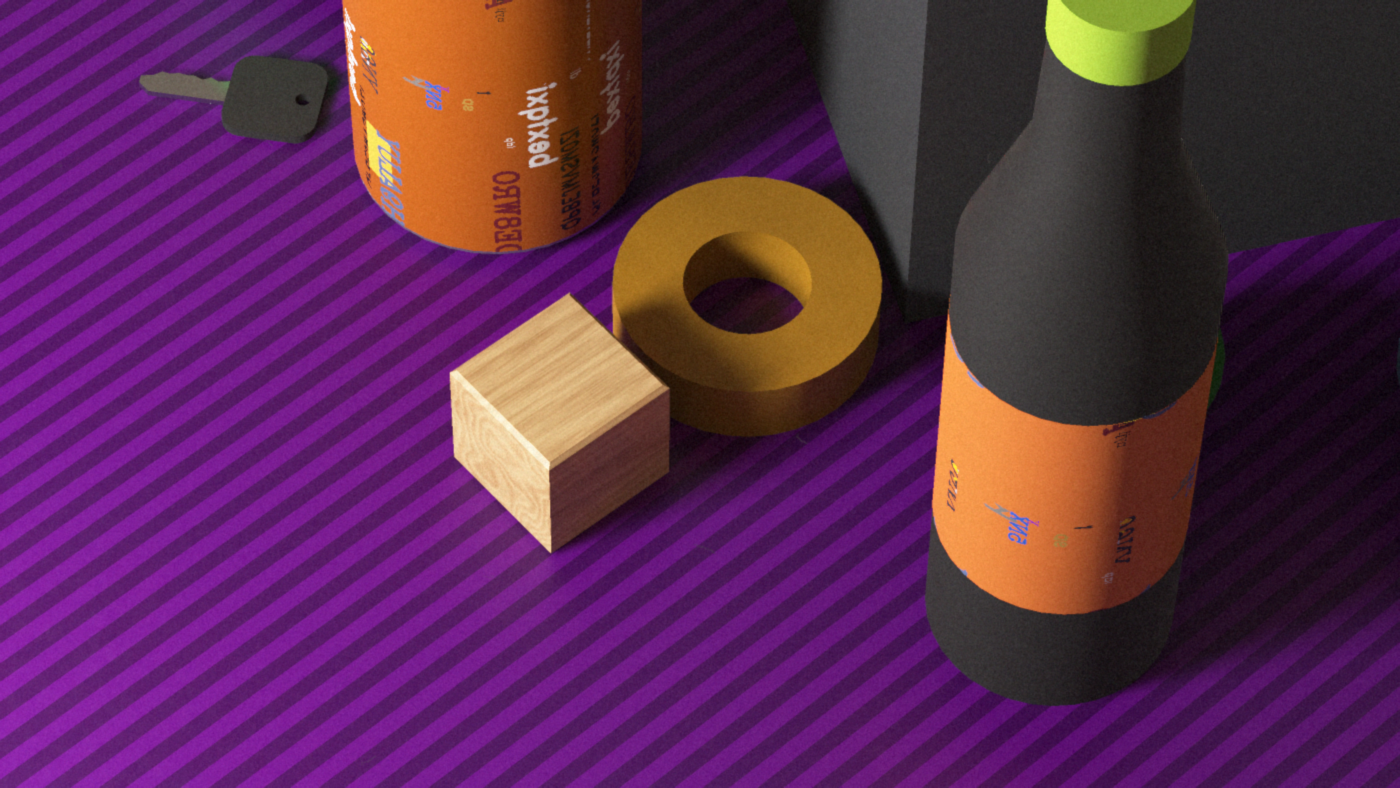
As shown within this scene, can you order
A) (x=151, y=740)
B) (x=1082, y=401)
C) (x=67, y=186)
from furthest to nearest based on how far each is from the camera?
(x=67, y=186) → (x=151, y=740) → (x=1082, y=401)

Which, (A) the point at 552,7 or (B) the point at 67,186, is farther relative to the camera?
(B) the point at 67,186

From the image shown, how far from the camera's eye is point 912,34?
1.155m

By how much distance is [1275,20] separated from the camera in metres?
1.173

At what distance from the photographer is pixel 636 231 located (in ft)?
4.019

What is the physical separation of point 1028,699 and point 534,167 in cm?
18.1

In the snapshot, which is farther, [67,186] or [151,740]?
[67,186]

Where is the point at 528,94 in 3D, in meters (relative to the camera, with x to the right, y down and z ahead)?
(-0.042, -0.073, 1.190)

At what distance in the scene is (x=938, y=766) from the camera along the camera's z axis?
1.157 m

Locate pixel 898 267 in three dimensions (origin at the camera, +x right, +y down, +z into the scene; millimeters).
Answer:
(50, -32, 1226)

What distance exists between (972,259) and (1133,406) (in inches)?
1.90

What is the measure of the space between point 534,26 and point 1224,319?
0.196 meters

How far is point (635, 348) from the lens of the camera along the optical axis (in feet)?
3.959

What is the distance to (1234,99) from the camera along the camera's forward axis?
3.917 ft

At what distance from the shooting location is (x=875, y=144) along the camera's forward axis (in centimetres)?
122.2

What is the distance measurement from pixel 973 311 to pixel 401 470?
19.6cm

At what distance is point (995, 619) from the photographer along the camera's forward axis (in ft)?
3.754

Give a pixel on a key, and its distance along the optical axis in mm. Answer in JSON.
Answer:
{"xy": [255, 96], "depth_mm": 1270}
